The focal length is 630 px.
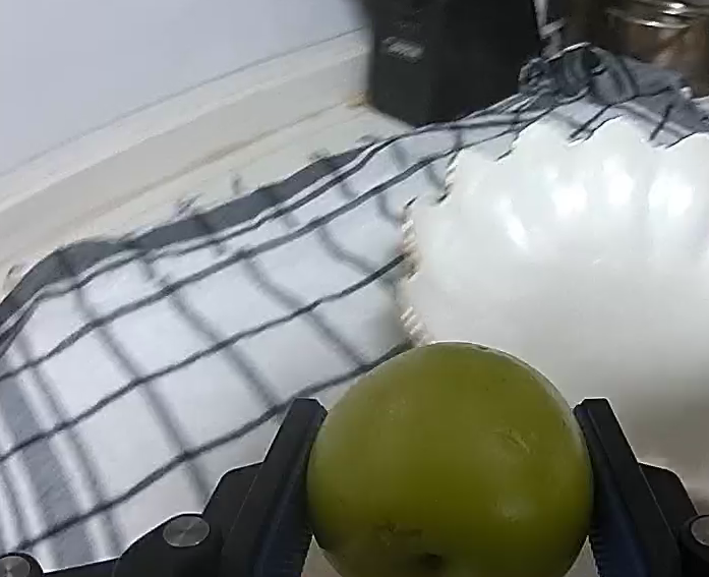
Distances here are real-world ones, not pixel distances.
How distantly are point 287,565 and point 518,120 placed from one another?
482mm

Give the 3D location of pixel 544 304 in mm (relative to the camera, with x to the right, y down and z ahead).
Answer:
(111, 10, 356)

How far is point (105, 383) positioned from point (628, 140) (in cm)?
36.9

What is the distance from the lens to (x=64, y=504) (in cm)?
29.0

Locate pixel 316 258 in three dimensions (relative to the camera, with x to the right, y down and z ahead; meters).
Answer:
(-0.025, -0.019, 0.413)

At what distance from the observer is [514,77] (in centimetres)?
54.8

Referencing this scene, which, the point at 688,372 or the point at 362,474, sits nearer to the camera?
the point at 362,474

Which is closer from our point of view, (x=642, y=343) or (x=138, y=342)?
(x=642, y=343)

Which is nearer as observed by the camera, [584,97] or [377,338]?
[377,338]

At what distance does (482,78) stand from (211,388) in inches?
14.04

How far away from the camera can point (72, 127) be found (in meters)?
0.45

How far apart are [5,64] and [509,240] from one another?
37.5 cm

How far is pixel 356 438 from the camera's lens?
0.09m

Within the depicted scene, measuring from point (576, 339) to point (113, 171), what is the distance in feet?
1.20

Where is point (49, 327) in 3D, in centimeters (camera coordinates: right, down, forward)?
(-20.7, 2.8, 38.6)

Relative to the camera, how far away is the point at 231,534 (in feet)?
0.26

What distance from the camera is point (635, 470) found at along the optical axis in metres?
0.09

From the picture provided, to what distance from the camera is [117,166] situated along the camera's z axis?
18.52 inches

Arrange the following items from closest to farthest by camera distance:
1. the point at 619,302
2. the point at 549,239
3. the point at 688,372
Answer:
the point at 688,372
the point at 619,302
the point at 549,239

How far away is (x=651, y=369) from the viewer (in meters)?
0.31

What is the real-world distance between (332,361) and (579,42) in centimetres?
43.8

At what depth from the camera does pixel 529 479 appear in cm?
8.3

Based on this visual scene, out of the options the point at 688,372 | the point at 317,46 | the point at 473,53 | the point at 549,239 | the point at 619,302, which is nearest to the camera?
the point at 688,372
